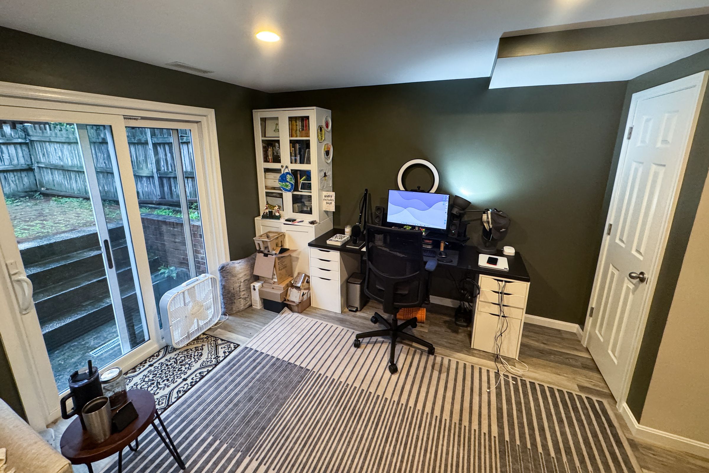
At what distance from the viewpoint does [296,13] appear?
4.54ft

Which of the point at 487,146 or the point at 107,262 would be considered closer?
the point at 107,262

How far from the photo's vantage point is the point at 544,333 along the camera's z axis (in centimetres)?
291

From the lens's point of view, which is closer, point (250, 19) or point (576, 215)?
point (250, 19)

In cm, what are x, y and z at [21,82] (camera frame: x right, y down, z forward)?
(-179, -83, 168)

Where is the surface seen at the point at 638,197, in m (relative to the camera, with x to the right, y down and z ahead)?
(1.91, -0.26, 2.11)

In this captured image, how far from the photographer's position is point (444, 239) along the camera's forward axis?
9.78 ft

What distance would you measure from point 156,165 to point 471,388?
10.0 feet

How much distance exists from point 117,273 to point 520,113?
3498 mm

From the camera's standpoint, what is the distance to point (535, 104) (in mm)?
2609

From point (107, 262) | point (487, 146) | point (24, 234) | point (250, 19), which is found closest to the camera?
point (250, 19)

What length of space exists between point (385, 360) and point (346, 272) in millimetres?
993

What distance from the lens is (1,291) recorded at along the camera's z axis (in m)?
1.70

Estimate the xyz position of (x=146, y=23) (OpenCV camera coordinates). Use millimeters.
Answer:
(-1008, -1034, 1517)

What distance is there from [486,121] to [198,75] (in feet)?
8.33

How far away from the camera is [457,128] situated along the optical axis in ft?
9.46

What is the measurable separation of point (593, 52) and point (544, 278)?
1.92 metres

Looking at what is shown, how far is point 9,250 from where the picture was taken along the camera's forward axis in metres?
1.73

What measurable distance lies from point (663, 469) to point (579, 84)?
259 centimetres

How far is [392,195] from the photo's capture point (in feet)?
10.2

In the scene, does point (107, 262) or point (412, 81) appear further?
point (412, 81)

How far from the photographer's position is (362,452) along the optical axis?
1.79 m

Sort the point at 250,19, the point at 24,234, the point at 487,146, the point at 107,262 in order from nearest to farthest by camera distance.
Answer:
1. the point at 250,19
2. the point at 24,234
3. the point at 107,262
4. the point at 487,146
